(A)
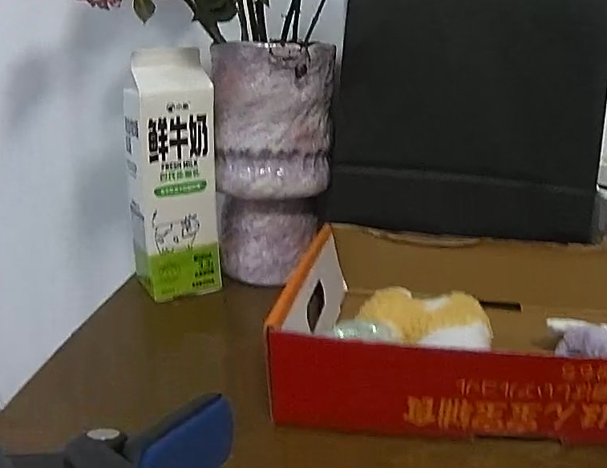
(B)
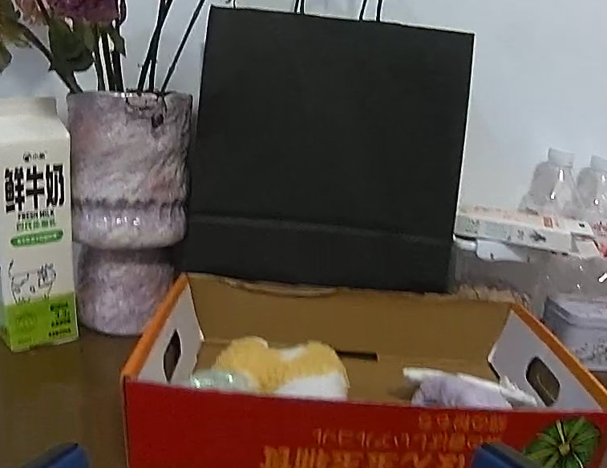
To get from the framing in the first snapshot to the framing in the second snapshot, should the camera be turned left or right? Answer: Right
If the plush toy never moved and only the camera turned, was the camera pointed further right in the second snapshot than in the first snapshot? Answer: Yes
